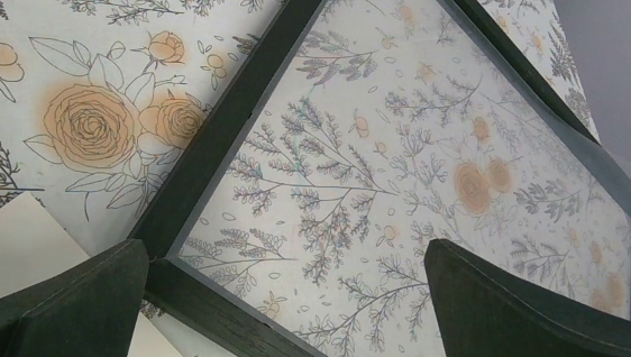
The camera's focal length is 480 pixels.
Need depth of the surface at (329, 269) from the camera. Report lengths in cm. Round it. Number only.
26
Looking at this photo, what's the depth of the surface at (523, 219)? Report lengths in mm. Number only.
385
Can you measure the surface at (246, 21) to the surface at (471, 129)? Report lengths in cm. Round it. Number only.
20
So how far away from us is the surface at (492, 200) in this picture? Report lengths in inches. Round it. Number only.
14
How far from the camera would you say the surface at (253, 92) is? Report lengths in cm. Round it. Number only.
25
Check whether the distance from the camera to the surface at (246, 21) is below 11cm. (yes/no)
no
